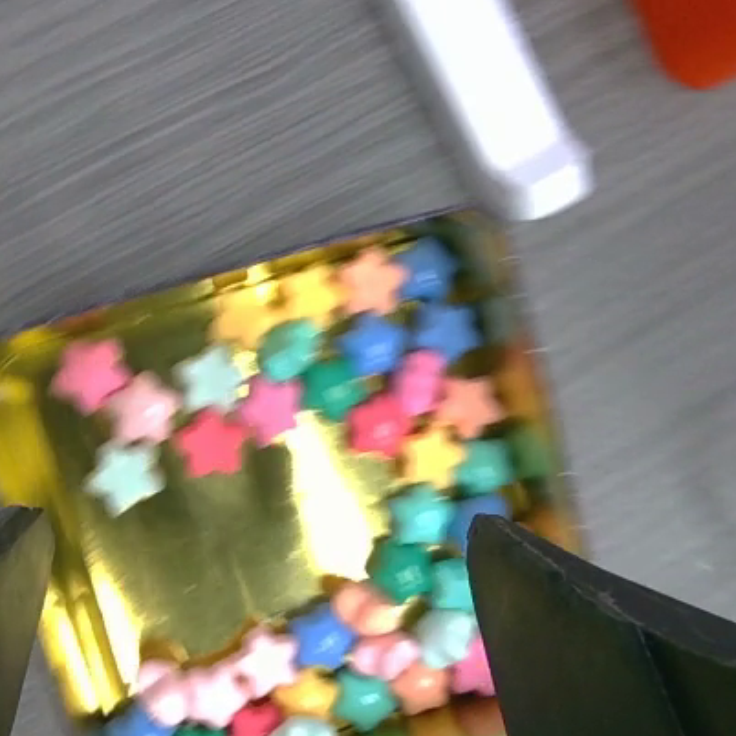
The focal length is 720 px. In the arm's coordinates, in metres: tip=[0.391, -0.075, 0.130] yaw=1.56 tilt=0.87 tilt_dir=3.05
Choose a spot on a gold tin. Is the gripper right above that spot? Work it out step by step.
Gold tin: pixel (216, 562)
Spot straight below the gripper: (231, 487)
Error right in the image ≈ -0.005 m
Error up in the image ≈ -0.027 m
Image right, in the arm's axes = (cos(yaw), sin(yaw)) = (cos(1.56), sin(1.56)) = (0.011, 1.000)
Image up, in the arm's axes = (-sin(yaw), cos(yaw)) = (-1.000, 0.011)
Move = error right · image right + error up · image up = -0.005 · (0.011, 1.000) + (-0.027) · (-1.000, 0.011) = (0.027, -0.005) m
Target = tip + move = (0.391, -0.075) + (0.027, -0.005) = (0.418, -0.080) m
Length of the move = √(0.027² + (-0.005)²) = 0.027 m
Lined up (within 0.02 m)? 0.027 ≥ 0.02, so no
